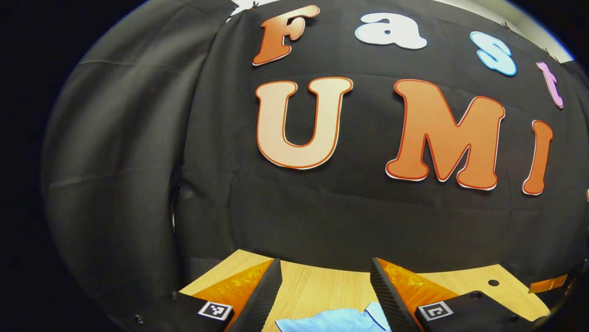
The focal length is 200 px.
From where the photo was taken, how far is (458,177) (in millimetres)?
392

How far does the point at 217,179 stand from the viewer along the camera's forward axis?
652 mm

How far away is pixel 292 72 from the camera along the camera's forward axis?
559mm

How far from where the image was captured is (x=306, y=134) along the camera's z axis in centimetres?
54.8

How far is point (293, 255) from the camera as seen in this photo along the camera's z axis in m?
0.623

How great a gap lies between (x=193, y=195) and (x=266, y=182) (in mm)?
292

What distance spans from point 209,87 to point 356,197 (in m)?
0.669

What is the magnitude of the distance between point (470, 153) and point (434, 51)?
1.236ft

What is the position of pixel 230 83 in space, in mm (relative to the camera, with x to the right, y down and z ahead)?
(-248, -343, 625)

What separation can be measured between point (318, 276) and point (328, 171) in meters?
0.399

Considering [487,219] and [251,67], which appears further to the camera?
[251,67]

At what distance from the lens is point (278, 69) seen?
578 millimetres

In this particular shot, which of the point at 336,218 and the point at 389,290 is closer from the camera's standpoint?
the point at 389,290

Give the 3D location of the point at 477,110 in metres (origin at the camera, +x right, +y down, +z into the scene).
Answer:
(0.500, -0.201, 0.333)

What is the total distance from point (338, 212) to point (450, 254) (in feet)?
1.462

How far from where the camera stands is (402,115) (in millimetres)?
434

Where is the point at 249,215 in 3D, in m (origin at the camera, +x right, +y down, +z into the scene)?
(-0.167, 0.196, 0.659)

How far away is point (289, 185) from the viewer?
58.9 centimetres

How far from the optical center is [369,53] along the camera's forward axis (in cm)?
45.6

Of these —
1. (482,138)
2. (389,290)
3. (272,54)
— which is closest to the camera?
(389,290)

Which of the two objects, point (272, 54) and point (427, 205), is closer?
point (427, 205)

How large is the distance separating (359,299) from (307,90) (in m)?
0.718

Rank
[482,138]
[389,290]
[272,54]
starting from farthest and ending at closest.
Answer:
[272,54]
[482,138]
[389,290]
